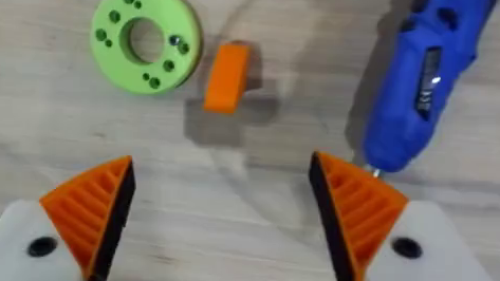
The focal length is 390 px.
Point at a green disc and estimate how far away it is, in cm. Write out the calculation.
Pixel: (141, 1)
Edges: (90, 39), (200, 39)
Apparent size = 200 - 90 = 110 px
True size ≈ 9.0 cm
Depth = focal length × true size / apparent size = 390 × 9.0 / 110 = 31.9 cm
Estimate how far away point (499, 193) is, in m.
0.321
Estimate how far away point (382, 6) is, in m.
0.294
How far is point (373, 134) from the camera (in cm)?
28.6
